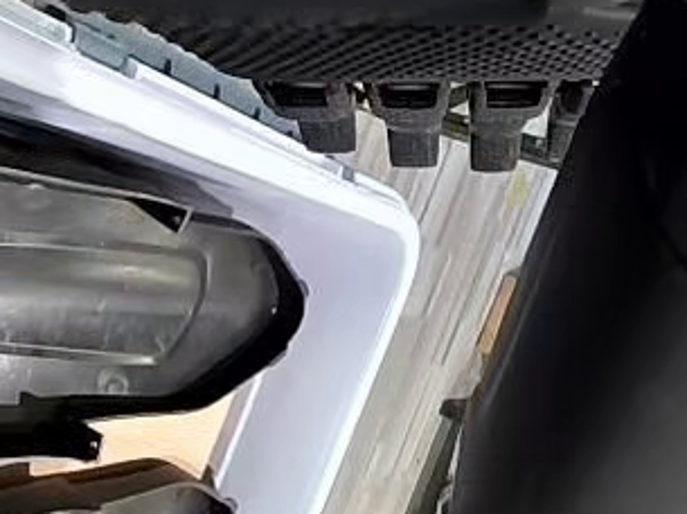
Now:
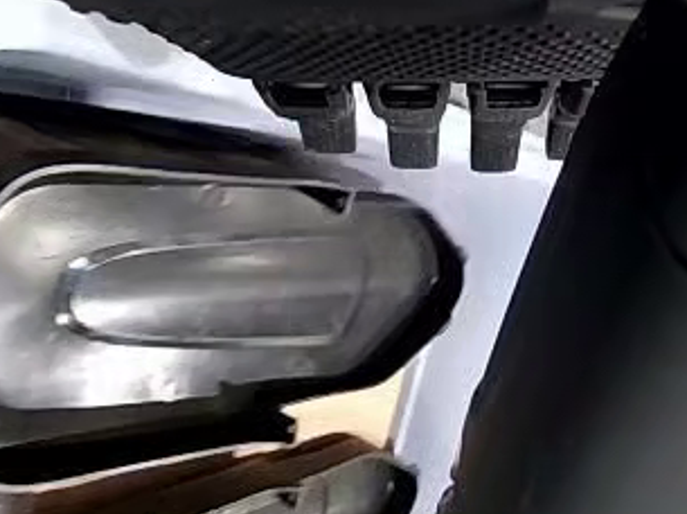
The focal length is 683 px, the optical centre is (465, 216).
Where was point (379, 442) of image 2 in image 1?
[196, 472]
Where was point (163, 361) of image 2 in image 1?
out of view
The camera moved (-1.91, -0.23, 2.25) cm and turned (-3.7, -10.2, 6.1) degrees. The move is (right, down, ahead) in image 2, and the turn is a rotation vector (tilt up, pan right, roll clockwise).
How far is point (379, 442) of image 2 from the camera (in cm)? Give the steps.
Same point in image 1: (196, 472)
Lens distortion: small
Without the rotation = (196, 472) rotated by (3.7, 10.2, -6.1) degrees = (357, 431)
Parallax in x = 357 − 379 = -22 px
Pixels from centre = 357 − 465 = -108 px
Depth = (focal length × move right − pixels from centre × move ahead) / parallax = (683 × (-1.91) − (-108) × 2.25) / (-22) = (-1304.53 − (-243)) / (-22) = -1061.53 / (-22) = 48.3 cm
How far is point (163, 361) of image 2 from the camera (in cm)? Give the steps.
Same point in image 1: out of view, so can't triangulate
Estimated depth ≈ 31.8 cm
